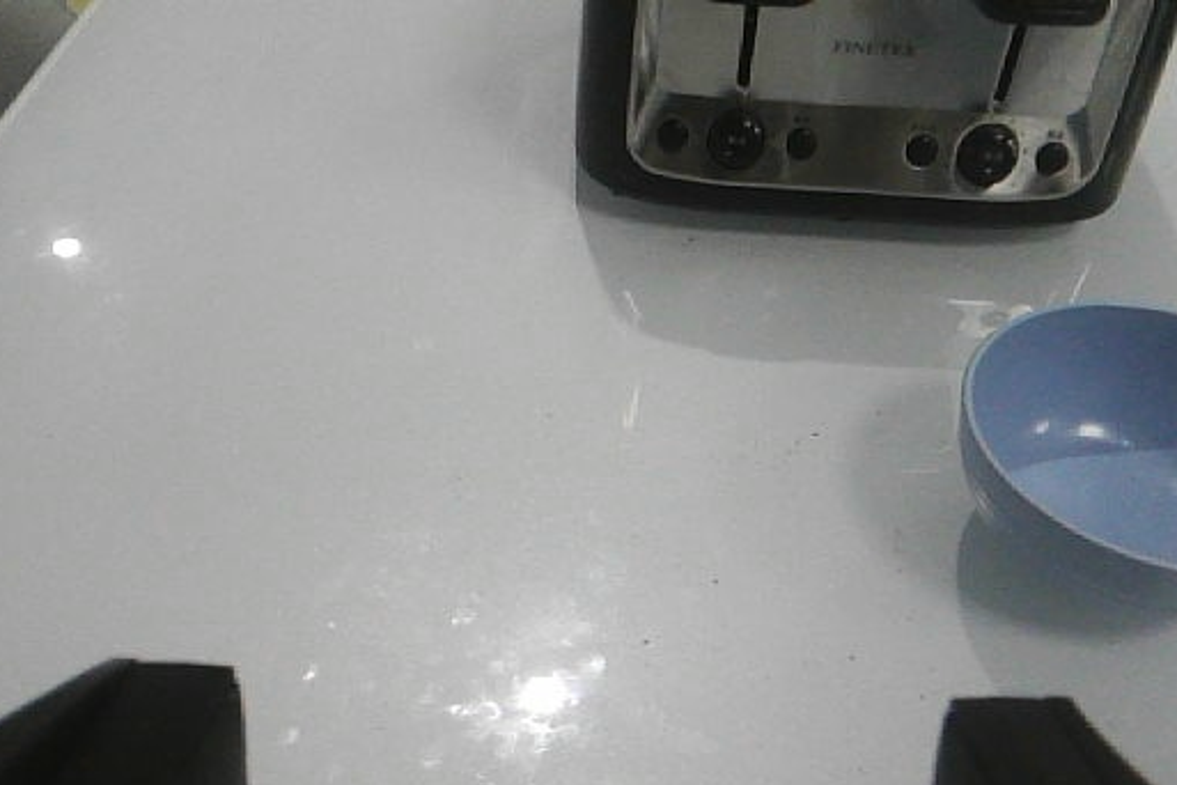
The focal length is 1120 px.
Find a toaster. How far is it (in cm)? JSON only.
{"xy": [946, 109], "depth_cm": 51.6}
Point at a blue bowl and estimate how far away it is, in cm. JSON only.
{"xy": [1162, 460], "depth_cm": 45.0}
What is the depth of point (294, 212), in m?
0.564
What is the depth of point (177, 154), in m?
0.596
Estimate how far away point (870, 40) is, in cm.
49.6
